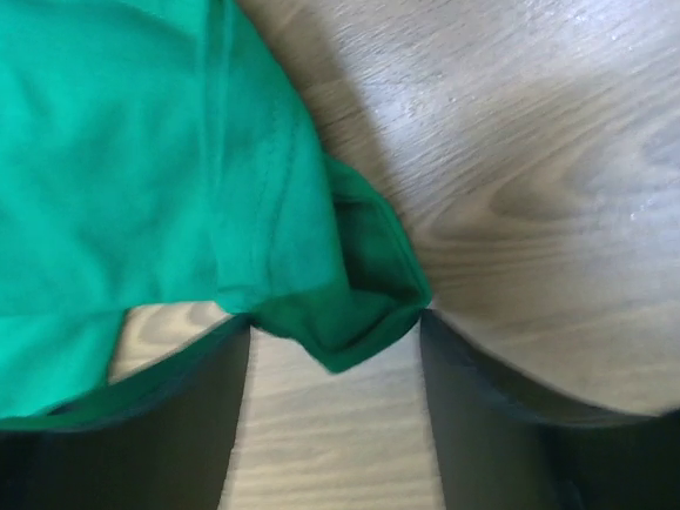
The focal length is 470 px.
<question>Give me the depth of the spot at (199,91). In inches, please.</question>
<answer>5.7 inches.</answer>
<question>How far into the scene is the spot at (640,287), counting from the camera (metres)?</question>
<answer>About 0.131 metres from the camera.</answer>
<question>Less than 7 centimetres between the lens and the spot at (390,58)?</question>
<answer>No.</answer>
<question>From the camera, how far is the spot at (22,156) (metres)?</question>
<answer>Roughly 0.166 metres from the viewpoint.</answer>
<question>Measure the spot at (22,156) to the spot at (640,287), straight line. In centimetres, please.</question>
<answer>20.7 centimetres</answer>
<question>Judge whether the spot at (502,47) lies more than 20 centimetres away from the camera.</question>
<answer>No.</answer>
